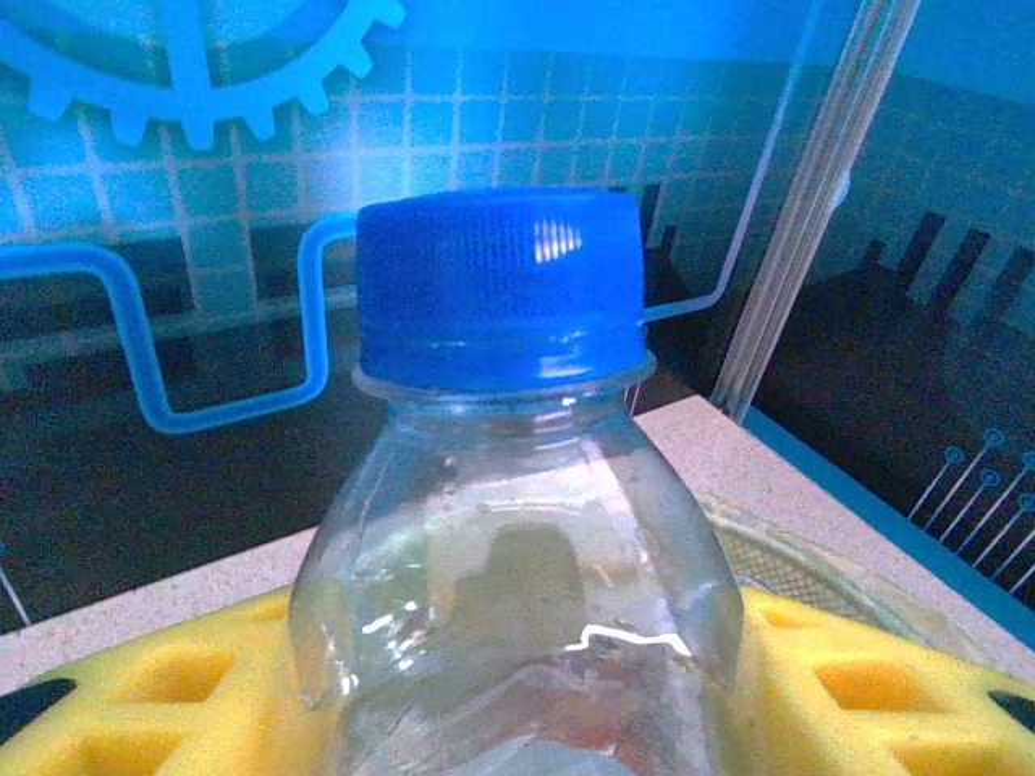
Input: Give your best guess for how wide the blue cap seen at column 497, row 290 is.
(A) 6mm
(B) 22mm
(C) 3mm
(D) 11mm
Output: B
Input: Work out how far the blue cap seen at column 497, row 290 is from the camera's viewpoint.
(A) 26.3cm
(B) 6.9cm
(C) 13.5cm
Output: B
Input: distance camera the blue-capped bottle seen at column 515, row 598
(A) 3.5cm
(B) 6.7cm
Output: B
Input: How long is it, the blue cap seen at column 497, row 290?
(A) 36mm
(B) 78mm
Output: A
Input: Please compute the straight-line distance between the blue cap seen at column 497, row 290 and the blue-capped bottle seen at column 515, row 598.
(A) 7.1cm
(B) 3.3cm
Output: B
